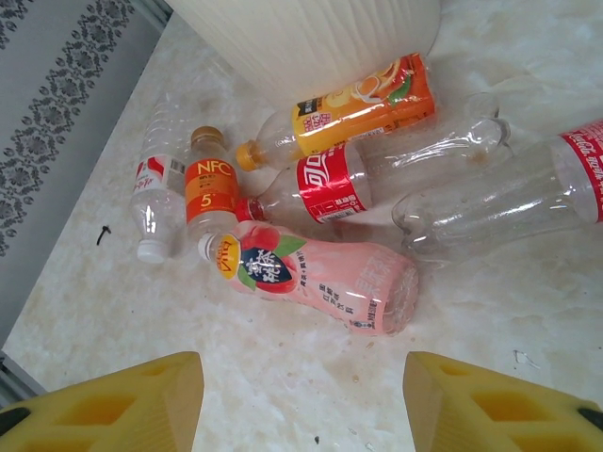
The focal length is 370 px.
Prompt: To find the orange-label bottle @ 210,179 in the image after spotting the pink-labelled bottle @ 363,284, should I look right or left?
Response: left

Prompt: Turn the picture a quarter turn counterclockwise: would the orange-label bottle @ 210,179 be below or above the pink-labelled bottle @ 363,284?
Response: below

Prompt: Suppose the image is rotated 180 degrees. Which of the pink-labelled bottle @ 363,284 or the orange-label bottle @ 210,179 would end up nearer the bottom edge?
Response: the orange-label bottle

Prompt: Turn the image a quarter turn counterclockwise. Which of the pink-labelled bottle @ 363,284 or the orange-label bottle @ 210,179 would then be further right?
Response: the pink-labelled bottle

